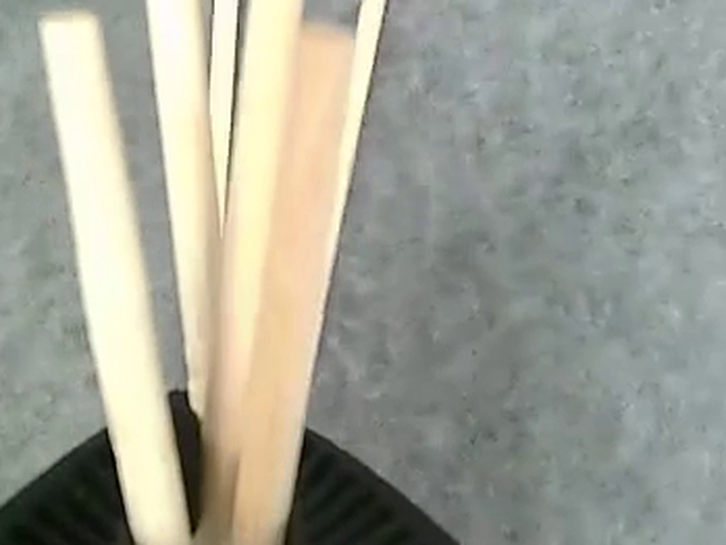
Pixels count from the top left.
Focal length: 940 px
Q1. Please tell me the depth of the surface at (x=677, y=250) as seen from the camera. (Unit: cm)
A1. 28.7 cm

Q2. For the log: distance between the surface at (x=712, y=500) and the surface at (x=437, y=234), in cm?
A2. 14.1 cm

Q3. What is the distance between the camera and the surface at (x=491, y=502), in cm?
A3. 28.5 cm

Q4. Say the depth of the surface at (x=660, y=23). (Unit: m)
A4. 0.265 m

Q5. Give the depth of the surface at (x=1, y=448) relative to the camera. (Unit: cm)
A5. 22.7 cm

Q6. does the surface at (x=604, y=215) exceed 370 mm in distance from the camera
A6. nope

